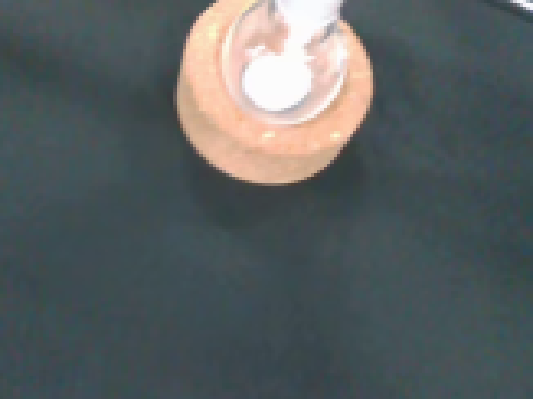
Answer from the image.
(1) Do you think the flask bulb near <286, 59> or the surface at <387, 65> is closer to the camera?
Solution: The flask bulb near <286, 59>.
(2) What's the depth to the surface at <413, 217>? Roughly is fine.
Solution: 29 centimetres.
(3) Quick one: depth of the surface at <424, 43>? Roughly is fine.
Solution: 33 centimetres.
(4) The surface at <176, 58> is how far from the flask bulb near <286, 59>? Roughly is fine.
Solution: 7 centimetres.
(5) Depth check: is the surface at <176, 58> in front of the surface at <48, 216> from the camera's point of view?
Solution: Nope.
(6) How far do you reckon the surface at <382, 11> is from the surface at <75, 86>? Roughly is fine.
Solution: 16 centimetres.
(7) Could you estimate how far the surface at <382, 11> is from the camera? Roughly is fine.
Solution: 33 centimetres.
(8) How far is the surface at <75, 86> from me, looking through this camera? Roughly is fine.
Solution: 27 centimetres.
